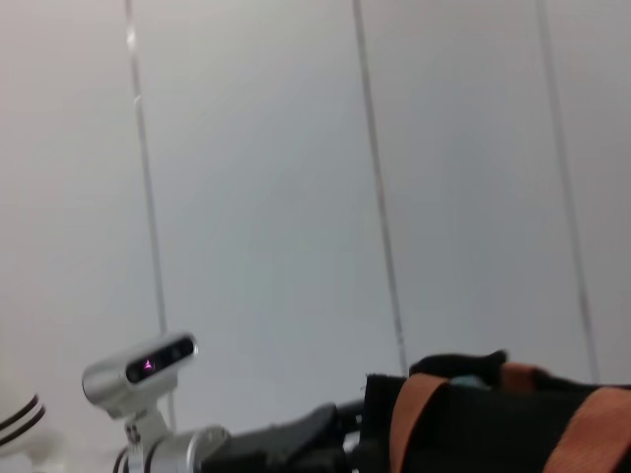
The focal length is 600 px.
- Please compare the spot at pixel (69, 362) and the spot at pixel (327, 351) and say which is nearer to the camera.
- the spot at pixel (69, 362)
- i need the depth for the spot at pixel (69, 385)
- about 84.2 cm
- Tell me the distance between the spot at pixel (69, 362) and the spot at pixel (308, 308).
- about 36.9 cm
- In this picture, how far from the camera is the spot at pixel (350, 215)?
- about 104.3 cm
